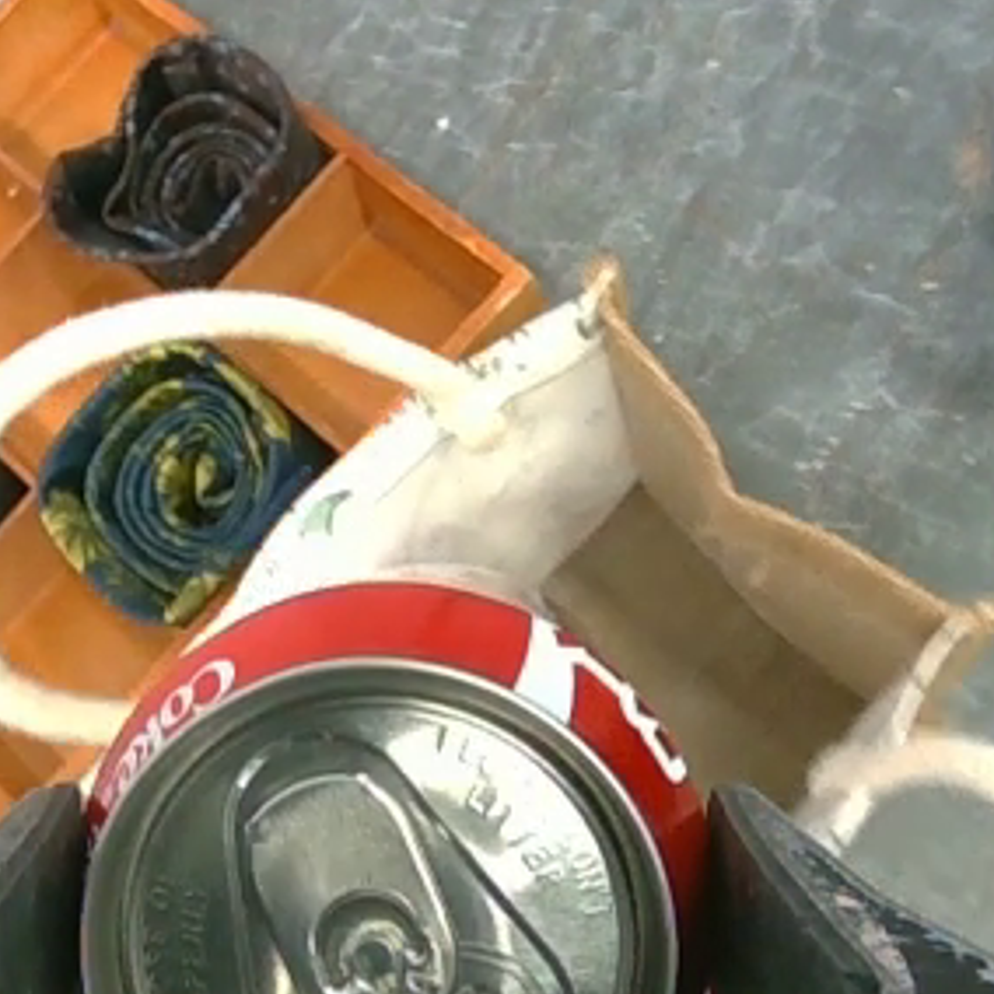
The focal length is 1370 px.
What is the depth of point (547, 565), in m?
0.480
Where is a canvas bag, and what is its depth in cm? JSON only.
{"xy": [547, 467], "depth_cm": 40.9}
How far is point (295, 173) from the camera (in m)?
0.491
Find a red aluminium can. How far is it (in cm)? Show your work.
Location: (397, 946)
Endpoints: (89, 911), (694, 911)
Apparent span = 694 - 89 = 605 px
Actual span ≈ 5.7 cm
Depth = focal length * actual span / apparent span = 1370 * 5.7 / 605 = 12.9 cm
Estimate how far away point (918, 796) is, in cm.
44.5
